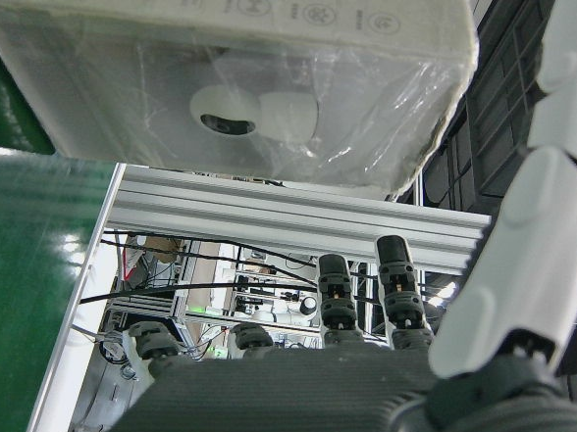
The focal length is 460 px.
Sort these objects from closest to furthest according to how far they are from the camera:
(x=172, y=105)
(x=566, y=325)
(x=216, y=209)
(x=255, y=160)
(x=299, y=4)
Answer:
(x=566, y=325) → (x=299, y=4) → (x=172, y=105) → (x=255, y=160) → (x=216, y=209)

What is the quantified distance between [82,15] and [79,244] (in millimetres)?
152

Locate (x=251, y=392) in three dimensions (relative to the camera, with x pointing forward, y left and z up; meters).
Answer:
(0.111, 0.009, -0.043)

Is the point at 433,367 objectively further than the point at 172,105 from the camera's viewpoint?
No

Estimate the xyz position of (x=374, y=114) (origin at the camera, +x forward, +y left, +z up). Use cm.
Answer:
(17.9, -3.4, 4.0)

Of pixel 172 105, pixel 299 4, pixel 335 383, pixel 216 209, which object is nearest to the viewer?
pixel 335 383

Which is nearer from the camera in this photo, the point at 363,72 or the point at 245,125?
the point at 363,72

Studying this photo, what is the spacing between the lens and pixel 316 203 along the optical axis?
0.46 meters

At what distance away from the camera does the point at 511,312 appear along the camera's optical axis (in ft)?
0.31

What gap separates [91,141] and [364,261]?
31.3 centimetres

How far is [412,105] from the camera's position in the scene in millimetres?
173

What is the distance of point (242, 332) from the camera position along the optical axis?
294mm

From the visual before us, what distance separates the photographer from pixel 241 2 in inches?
5.98

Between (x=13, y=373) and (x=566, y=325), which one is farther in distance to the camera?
(x=13, y=373)

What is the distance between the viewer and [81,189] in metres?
0.26

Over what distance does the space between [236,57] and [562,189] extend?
11.0cm

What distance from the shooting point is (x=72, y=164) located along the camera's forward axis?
238 millimetres

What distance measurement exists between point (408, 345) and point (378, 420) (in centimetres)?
13.1

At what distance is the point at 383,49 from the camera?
15.4 centimetres

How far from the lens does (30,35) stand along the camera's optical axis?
0.510ft

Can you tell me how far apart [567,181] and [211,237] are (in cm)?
38.4

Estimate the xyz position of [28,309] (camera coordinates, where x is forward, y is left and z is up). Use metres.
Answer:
(0.215, 0.122, -0.044)

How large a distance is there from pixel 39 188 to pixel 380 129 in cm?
15.3
